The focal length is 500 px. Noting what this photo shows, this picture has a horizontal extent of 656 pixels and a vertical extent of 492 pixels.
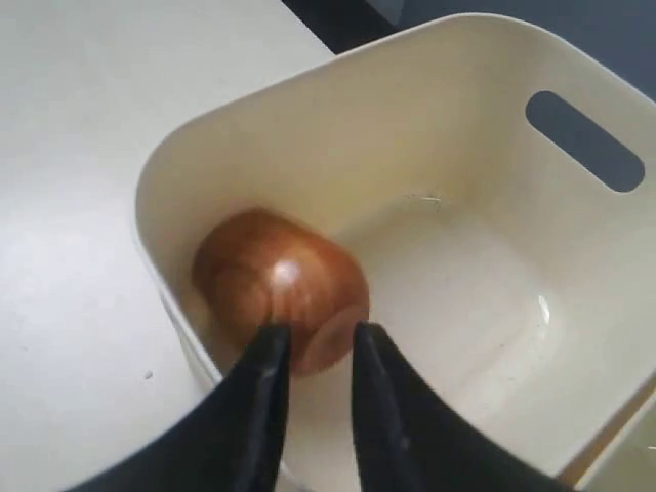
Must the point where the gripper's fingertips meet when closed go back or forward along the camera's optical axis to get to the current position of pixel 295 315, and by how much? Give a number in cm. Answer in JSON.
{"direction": "forward", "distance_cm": 11.1}

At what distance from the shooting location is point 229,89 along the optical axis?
16.65 inches

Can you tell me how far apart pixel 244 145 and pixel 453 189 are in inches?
7.16

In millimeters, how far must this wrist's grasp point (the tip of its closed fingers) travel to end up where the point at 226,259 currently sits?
139

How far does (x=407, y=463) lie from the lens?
66mm

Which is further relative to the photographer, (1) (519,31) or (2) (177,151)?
(1) (519,31)

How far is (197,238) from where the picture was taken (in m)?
0.256

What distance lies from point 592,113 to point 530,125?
0.137 feet

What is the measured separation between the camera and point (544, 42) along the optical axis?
28.5 centimetres

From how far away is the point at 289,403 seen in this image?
27.8cm

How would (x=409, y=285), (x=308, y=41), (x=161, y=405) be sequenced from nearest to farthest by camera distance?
(x=161, y=405) < (x=409, y=285) < (x=308, y=41)

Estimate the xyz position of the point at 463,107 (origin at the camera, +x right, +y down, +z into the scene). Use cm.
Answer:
(8.8, -7.5, 32.7)

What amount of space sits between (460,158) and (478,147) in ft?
0.047

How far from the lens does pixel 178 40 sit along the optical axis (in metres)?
0.453

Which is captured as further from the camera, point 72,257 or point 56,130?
point 56,130

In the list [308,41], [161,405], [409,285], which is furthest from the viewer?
[308,41]

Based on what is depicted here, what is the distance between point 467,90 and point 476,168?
0.060m

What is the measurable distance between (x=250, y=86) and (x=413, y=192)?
0.168 m

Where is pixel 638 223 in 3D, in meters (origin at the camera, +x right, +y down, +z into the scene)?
(0.169, 0.000, 0.277)

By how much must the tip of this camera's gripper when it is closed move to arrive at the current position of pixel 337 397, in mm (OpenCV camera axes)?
(7, 65, 164)

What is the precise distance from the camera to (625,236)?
0.939 feet

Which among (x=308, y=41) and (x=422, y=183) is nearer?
(x=422, y=183)

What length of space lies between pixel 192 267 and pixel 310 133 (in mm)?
94

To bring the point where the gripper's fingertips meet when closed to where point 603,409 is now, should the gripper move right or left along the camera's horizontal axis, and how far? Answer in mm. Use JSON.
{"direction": "right", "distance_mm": 146}

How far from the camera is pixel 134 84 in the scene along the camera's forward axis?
0.414 metres

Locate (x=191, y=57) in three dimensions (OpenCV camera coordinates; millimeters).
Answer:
(-118, -144, 442)

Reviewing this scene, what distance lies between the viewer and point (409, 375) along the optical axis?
92 millimetres
